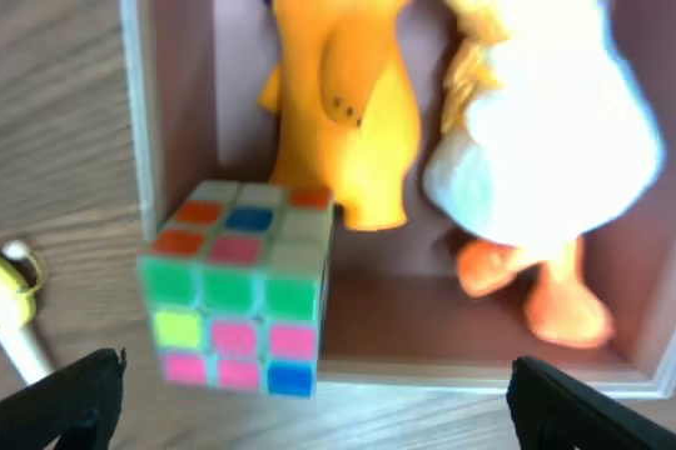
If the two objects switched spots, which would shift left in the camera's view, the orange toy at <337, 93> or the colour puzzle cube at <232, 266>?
The orange toy
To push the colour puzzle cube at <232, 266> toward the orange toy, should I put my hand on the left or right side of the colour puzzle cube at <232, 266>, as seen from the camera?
Left
